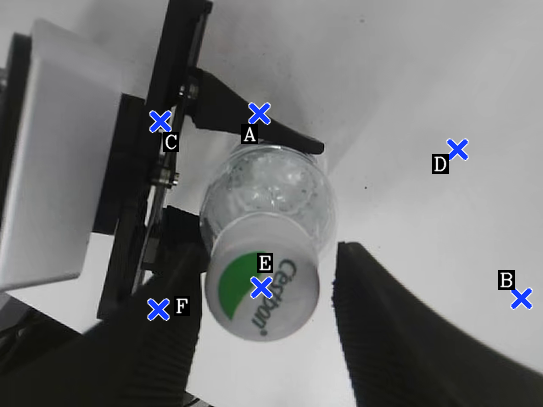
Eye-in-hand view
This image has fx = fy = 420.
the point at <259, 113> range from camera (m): 0.19
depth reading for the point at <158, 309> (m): 0.08
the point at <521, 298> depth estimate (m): 0.30
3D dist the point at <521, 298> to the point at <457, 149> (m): 0.12
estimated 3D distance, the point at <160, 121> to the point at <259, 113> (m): 0.04
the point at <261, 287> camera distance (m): 0.11
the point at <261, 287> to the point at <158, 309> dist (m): 0.03
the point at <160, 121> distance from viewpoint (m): 0.18
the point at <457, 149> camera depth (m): 0.27
